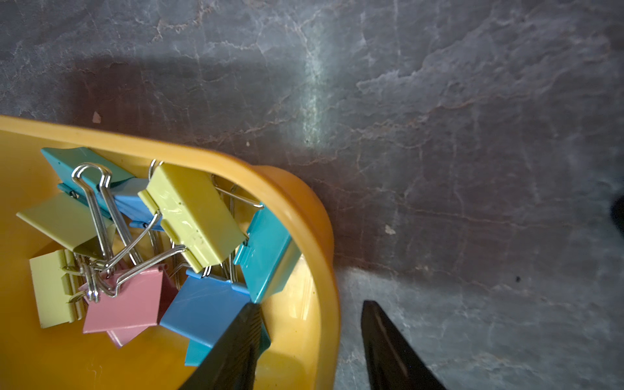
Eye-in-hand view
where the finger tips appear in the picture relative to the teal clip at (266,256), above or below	below
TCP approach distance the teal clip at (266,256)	0.026 metres
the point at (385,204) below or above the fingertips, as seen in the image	above
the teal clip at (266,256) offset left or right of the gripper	left by 0.022 metres
